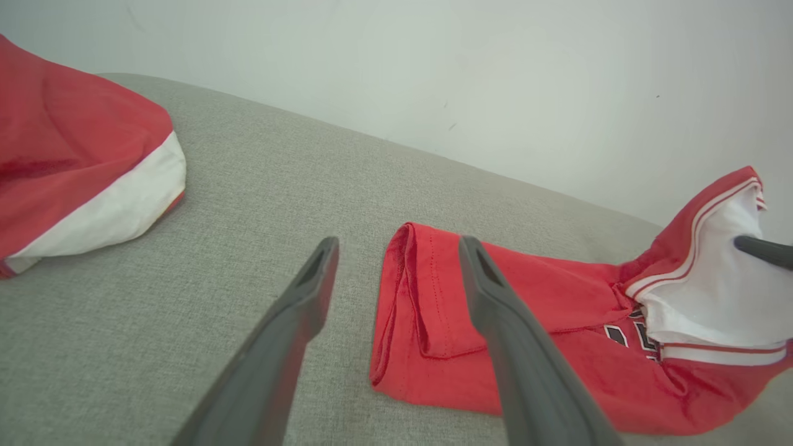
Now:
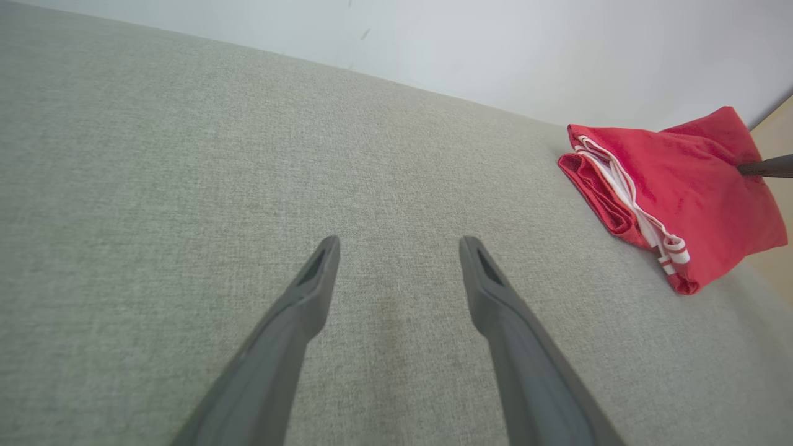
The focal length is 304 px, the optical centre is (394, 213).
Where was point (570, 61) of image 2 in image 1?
[633, 152]
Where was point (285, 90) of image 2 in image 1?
[409, 172]
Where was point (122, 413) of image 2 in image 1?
[350, 356]
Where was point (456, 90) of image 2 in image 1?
[524, 170]
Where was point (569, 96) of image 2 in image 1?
[632, 183]
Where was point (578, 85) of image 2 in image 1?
[642, 174]
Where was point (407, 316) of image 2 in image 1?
hidden
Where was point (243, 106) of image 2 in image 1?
[386, 183]
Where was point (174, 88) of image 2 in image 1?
[345, 168]
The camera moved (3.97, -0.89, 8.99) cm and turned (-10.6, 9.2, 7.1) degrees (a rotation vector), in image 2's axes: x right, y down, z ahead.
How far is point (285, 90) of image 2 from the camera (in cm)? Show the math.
Same point in image 1: (409, 172)
Lens distortion: small
With the camera's turn undone = (409, 172) rotated by (10.6, -9.2, -7.1) degrees = (351, 114)
Parallax in x = 351 - 285 = 66 px
Pixels from centre = 351 - 394 = -43 px
Depth = (focal length · move right - pixels from centre · move ahead) / parallax = (304 · 3.97 - (-43) · 8.99) / 66 = (1206.88 - (-386.57)) / 66 = 1593.45 / 66 = 24.1 cm
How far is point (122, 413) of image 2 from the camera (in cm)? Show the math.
Same point in image 1: (350, 356)
Lens distortion: too large to triangulate
Estimated depth ≈ 8.8 cm
